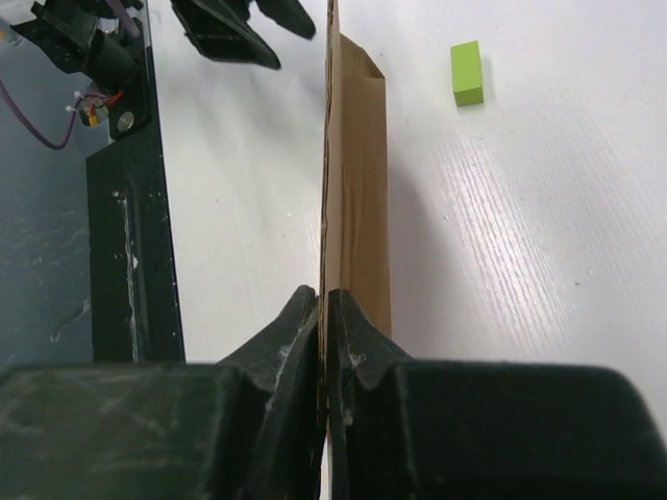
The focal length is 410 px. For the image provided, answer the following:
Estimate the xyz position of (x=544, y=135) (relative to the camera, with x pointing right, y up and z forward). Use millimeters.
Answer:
(185, 96, 351)

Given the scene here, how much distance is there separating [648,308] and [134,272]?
1.685 ft

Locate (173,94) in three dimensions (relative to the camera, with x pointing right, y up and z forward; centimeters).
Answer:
(-21.4, 20.8, 55.4)

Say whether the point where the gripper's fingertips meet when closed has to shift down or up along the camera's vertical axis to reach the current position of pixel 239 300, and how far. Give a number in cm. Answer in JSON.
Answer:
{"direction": "down", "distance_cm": 3.8}

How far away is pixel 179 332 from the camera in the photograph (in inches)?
17.81

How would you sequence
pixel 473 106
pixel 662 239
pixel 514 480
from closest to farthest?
pixel 514 480 → pixel 662 239 → pixel 473 106

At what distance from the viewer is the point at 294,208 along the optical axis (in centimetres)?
43.2

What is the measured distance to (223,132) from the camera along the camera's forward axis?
49.9cm

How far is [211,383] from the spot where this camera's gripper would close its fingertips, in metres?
0.117

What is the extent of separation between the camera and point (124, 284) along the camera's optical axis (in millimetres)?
500

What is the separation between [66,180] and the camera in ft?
1.964

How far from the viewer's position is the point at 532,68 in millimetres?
369

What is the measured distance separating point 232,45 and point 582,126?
0.299 m

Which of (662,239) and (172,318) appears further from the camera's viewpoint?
(172,318)

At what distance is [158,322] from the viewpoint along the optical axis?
0.466 metres

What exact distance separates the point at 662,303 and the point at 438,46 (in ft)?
0.990

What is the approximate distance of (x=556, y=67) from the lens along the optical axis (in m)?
0.361

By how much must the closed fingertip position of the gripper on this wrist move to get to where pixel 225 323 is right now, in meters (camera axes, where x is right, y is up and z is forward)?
(-0.109, -0.062, 0.283)

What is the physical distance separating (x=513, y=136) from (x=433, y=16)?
16.5cm

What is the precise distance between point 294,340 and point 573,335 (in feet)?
0.958

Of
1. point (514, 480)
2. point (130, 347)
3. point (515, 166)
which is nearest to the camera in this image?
point (514, 480)

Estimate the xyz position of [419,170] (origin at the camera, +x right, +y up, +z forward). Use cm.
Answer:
(8.4, 7.2, 38.8)

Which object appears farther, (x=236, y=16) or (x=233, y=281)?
(x=233, y=281)

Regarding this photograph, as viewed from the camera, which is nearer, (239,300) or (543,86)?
(543,86)

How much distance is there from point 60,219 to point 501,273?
23.03 inches

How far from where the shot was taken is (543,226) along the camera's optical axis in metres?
0.334

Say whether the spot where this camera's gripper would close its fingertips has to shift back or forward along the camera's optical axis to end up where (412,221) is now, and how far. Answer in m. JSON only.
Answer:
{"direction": "forward", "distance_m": 0.229}
